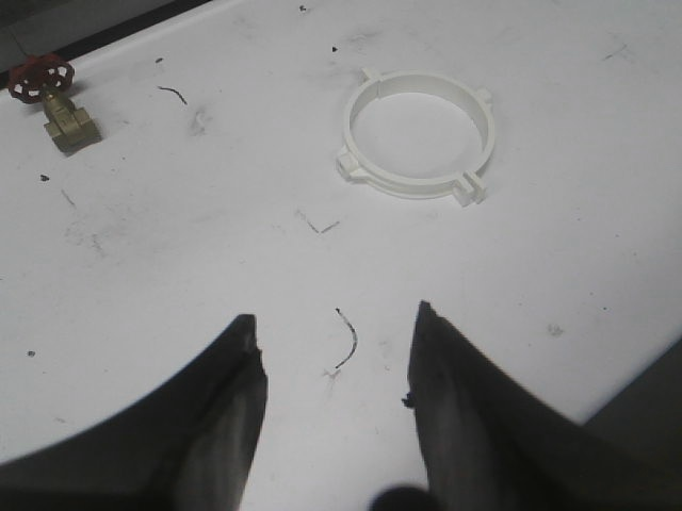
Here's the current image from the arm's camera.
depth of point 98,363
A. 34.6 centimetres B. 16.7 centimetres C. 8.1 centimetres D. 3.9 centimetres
A
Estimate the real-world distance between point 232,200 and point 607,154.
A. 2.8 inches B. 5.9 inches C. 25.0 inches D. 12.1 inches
D
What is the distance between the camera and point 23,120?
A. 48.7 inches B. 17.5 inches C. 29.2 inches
B
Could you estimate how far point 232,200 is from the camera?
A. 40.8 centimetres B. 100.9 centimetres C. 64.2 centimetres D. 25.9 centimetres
A
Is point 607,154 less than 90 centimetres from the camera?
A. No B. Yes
B
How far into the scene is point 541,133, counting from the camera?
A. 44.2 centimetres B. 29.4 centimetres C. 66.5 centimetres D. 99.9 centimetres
A
